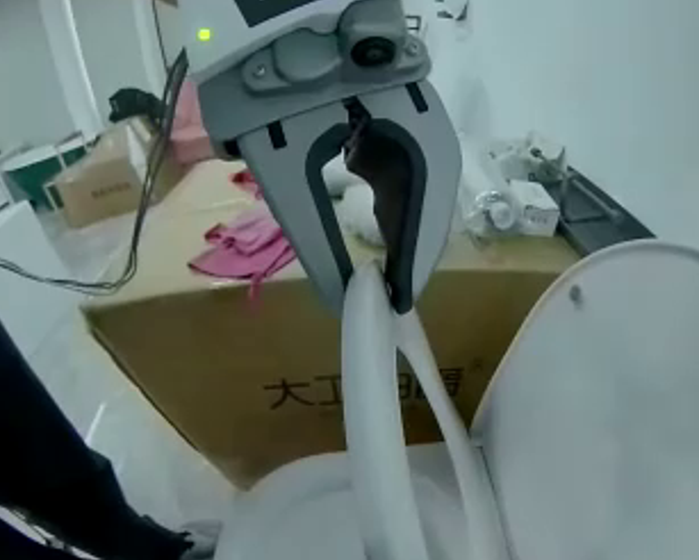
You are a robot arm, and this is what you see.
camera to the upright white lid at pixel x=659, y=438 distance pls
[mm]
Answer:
Approx. 166 millimeters
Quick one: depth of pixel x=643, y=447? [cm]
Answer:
Approx. 17.7 centimeters
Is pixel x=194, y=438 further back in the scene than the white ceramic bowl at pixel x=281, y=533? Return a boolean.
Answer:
True
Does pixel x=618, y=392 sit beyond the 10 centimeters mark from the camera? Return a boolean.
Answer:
True
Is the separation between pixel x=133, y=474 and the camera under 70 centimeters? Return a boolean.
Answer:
False
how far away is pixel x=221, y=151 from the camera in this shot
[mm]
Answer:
Approx. 168 millimeters
